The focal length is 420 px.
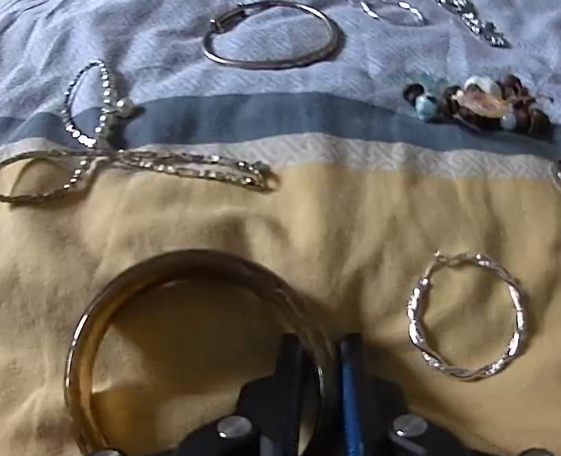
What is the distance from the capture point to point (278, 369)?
98 mm

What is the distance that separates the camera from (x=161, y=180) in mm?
145

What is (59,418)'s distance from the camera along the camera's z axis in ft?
0.31

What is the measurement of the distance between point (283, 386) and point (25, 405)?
0.08 meters

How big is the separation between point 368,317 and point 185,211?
6.6 centimetres

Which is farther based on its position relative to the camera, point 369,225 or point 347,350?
point 369,225

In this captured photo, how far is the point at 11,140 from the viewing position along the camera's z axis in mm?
163

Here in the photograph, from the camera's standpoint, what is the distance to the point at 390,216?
0.429ft

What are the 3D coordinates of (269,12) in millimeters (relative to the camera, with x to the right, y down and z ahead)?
(-9, -120, 212)

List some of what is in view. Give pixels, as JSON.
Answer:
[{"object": "dark bangle", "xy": [192, 358]}]

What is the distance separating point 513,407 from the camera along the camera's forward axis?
9.4 centimetres

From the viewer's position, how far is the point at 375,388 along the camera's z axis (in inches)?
3.53

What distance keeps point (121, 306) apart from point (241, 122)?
0.08 meters

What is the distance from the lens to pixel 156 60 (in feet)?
0.61

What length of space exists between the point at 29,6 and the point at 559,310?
0.36 m

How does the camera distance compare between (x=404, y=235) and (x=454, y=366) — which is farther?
(x=404, y=235)

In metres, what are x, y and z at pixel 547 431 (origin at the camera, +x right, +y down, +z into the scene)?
(0.068, 0.053, 0.083)

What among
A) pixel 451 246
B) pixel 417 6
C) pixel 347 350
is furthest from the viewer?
pixel 417 6
